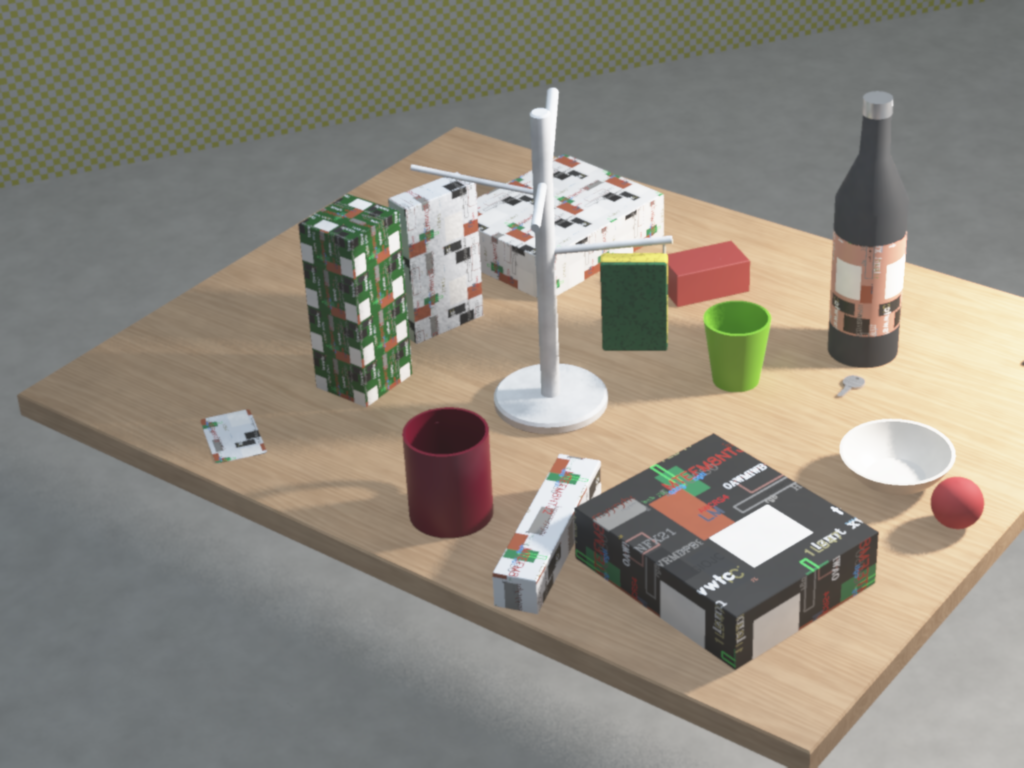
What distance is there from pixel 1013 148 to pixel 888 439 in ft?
8.210

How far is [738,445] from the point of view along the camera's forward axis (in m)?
2.094

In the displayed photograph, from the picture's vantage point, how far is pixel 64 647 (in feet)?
10.324

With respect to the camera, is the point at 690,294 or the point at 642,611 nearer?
the point at 642,611

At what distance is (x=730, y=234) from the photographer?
2.461 m

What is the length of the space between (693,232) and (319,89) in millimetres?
2256

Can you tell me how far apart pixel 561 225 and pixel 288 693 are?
39.31 inches

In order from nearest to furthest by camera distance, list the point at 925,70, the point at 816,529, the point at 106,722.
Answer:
the point at 816,529, the point at 106,722, the point at 925,70

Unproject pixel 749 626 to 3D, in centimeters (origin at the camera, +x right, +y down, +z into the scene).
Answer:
(20.8, 21.2, 179.2)

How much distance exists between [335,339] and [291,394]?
93mm

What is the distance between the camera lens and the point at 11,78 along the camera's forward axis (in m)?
4.323

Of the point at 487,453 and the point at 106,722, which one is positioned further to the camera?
the point at 106,722

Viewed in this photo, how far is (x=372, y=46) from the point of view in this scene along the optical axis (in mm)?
4566

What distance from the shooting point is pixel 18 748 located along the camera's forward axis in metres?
2.962

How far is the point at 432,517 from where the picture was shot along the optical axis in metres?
1.973

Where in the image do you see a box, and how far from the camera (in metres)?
[440, 256], 2.248 metres

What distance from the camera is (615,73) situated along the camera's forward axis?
480.0cm

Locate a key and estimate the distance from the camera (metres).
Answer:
(851, 384), 2.173 metres

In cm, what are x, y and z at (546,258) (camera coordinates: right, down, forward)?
(3.5, -12.6, 206.4)
